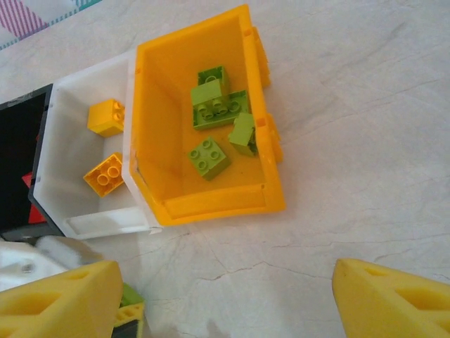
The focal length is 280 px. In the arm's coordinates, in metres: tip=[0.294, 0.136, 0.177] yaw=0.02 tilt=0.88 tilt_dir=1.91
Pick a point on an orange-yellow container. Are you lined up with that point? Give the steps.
Orange-yellow container: at (211, 201)
Going straight down, the gripper lands at: (296, 274)
Error right in the picture ≈ -0.059 m
Error up in the picture ≈ 0.060 m
Picture right, in the arm's axes = (cos(yaw), sin(yaw)) = (cos(0.02), sin(0.02)) = (1.000, 0.020)
Picture up, in the arm's axes = (-sin(yaw), cos(yaw)) = (-0.020, 1.000)
Move = error right * picture right + error up * picture up = -0.059 * (1.000, 0.020) + 0.060 * (-0.020, 1.000) = (-0.060, 0.059) m
New position = tip + move = (0.294, 0.136) + (-0.060, 0.059) = (0.234, 0.195) m
Length of the move = sqrt((-0.060)^2 + 0.059^2) = 0.084 m
Lined up (within 0.02 m)? 0.084 >= 0.02, so no
